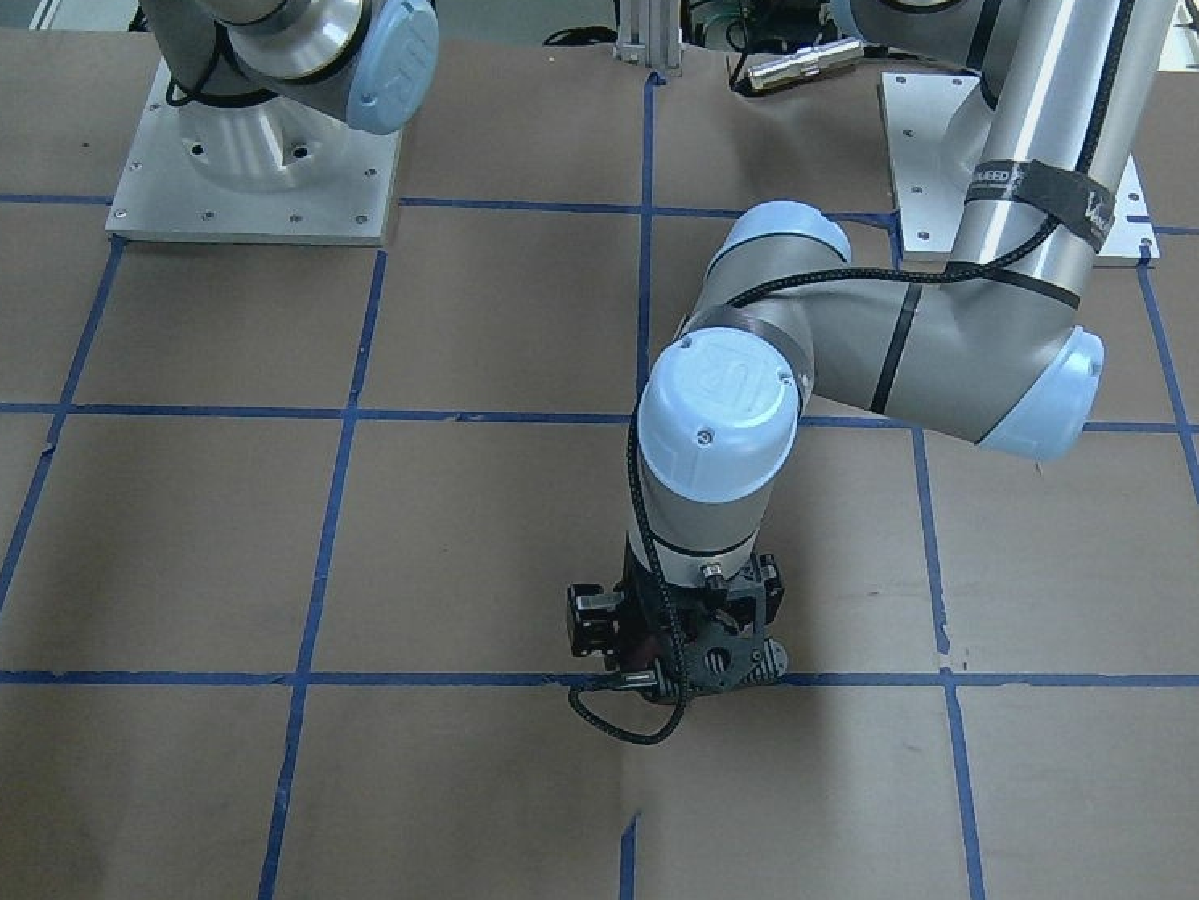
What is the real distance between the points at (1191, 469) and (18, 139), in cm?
115.4
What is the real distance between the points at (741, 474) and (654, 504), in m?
0.060
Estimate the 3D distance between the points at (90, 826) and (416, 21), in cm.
65.2
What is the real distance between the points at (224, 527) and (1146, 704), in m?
0.741
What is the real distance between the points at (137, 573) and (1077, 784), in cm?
73.7
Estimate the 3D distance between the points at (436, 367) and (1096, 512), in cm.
58.5
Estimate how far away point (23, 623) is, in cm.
85.4
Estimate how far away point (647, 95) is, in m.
1.162
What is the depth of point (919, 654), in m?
0.874
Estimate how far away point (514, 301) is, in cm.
103.1
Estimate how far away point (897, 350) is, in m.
0.595
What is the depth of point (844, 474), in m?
0.953
